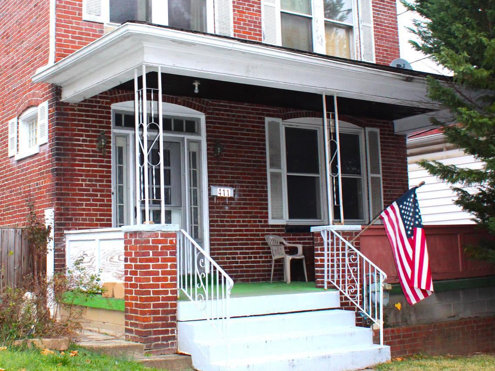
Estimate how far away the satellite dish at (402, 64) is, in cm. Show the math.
Endpoints: (389, 64), (412, 68)
True size: about 41.4 cm
Size in the image = sqrt((412 - 389)^2 + (68 - 64)^2) = 23 px
Focal length: about 740 px
Depth = focal length * true size / size in the image = 740 * 41.4 / 23 = 1332.0 cm
